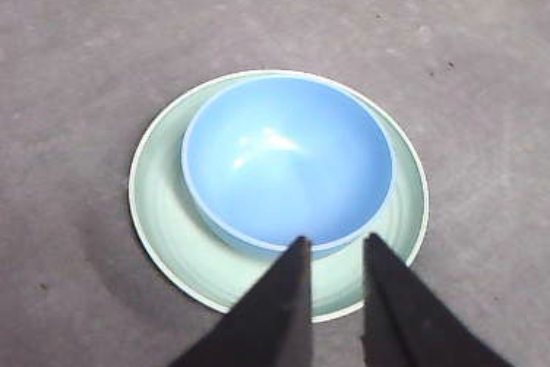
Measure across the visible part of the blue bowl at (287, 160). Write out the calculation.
Real size ≈ 14.0 cm
Edges: (181, 160), (392, 166)
Size in pixels = √((392 − 181)² + (166 − 160)²) = 211 px
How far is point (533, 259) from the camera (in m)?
0.468
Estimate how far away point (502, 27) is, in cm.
62.9
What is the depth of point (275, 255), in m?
0.402
